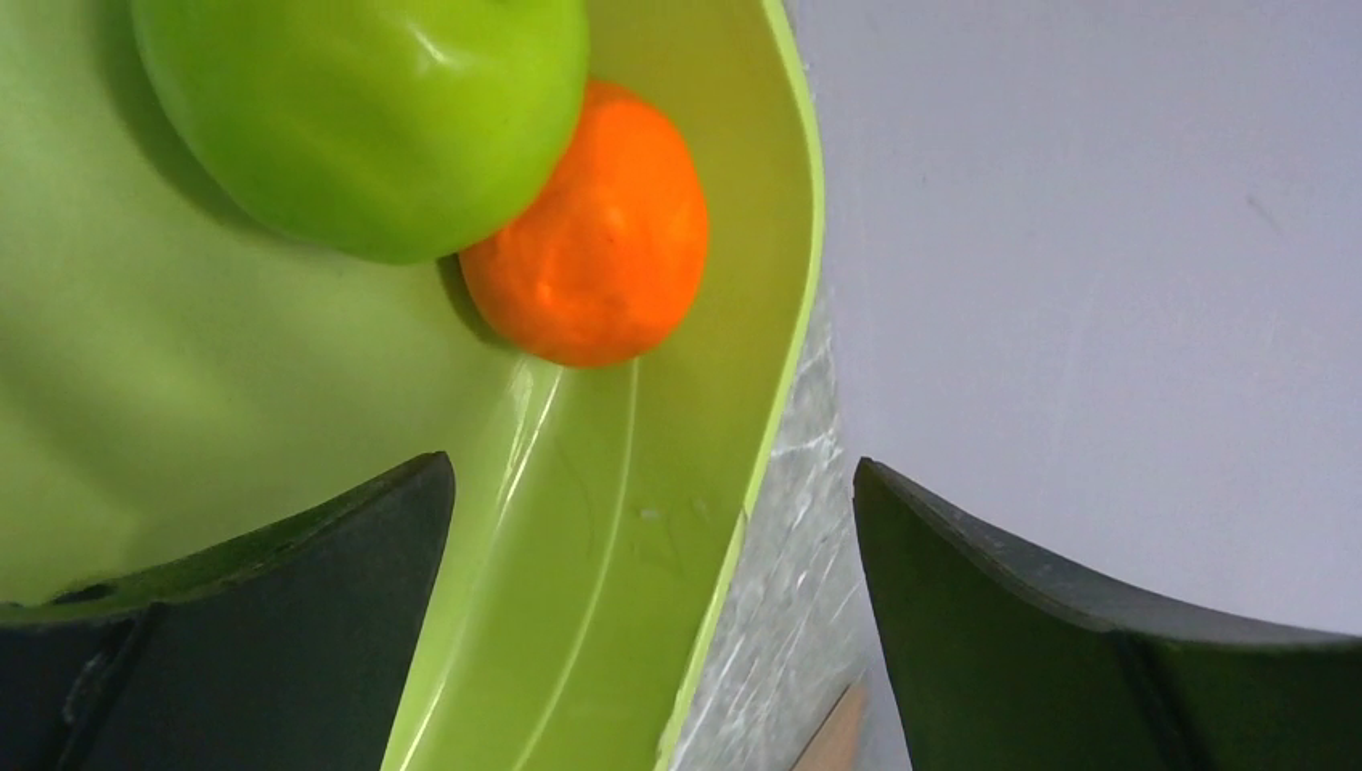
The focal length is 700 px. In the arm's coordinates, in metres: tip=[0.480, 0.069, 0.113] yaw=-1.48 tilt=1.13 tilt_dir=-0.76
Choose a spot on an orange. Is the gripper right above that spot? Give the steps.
Orange: at (583, 273)
Where the gripper would land: (386, 406)
Gap right in the picture: about 0.030 m
Gap up in the picture: about 0.037 m
Picture right, in the arm's axes = (cos(yaw), sin(yaw)) = (cos(-1.48), sin(-1.48)) = (0.091, -0.996)
Picture up, in the arm's axes = (-sin(yaw), cos(yaw)) = (0.996, 0.091)
Move = gap right * picture right + gap up * picture up = 0.030 * (0.091, -0.996) + 0.037 * (0.996, 0.091) = (0.040, -0.027) m
New position = tip + move = (0.480, 0.069) + (0.040, -0.027) = (0.520, 0.042) m
Distance to move = sqrt(0.040^2 + (-0.027)^2) = 0.048 m
Lined up (within 0.02 m)? 0.048 >= 0.02, so no
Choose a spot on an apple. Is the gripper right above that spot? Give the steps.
Apple: at (371, 116)
Where the gripper would land: (386, 406)
Gap right in the picture: about -0.040 m
Gap up in the picture: about 0.069 m
Picture right, in the arm's axes = (cos(yaw), sin(yaw)) = (cos(-1.48), sin(-1.48)) = (0.091, -0.996)
Picture up, in the arm's axes = (-sin(yaw), cos(yaw)) = (0.996, 0.091)
Move = gap right * picture right + gap up * picture up = -0.040 * (0.091, -0.996) + 0.069 * (0.996, 0.091) = (0.065, 0.046) m
New position = tip + move = (0.480, 0.069) + (0.065, 0.046) = (0.545, 0.115) m
Distance to move = sqrt(0.065^2 + 0.046^2) = 0.080 m
Lined up (within 0.02 m)? 0.080 >= 0.02, so no
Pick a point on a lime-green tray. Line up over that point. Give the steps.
Lime-green tray: at (238, 368)
Where the gripper would land: (386, 406)
Gap right in the picture: about -0.038 m
Gap up in the picture: about 0.017 m
Picture right, in the arm's axes = (cos(yaw), sin(yaw)) = (cos(-1.48), sin(-1.48)) = (0.091, -0.996)
Picture up, in the arm's axes = (-sin(yaw), cos(yaw)) = (0.996, 0.091)
Move = gap right * picture right + gap up * picture up = -0.038 * (0.091, -0.996) + 0.017 * (0.996, 0.091) = (0.013, 0.039) m
New position = tip + move = (0.480, 0.069) + (0.013, 0.039) = (0.493, 0.108) m
Distance to move = sqrt(0.013^2 + 0.039^2) = 0.041 m
Lined up before moving (within 0.02 m)? 0.041 >= 0.02, so no
